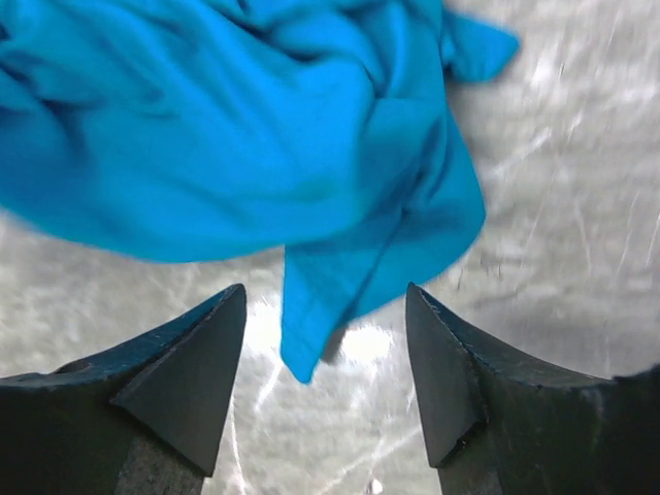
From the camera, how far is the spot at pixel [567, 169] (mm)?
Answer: about 192 millimetres
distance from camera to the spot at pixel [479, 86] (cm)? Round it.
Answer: about 20 centimetres
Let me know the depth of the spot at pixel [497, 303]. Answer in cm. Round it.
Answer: about 20 centimetres
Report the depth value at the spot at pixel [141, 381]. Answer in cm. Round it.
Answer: about 7 centimetres
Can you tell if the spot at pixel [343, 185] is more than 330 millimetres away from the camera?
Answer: nope
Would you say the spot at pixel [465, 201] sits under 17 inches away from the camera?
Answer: yep
